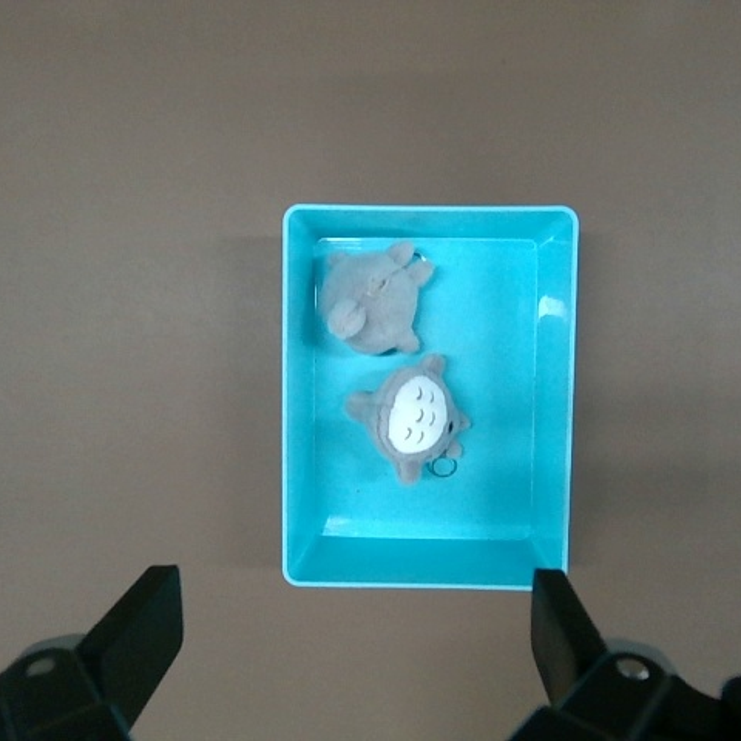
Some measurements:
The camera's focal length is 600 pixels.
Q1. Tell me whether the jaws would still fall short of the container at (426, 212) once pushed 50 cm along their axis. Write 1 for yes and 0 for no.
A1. 0

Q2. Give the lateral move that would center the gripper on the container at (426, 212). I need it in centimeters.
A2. 3.7 cm to the right, approximately.

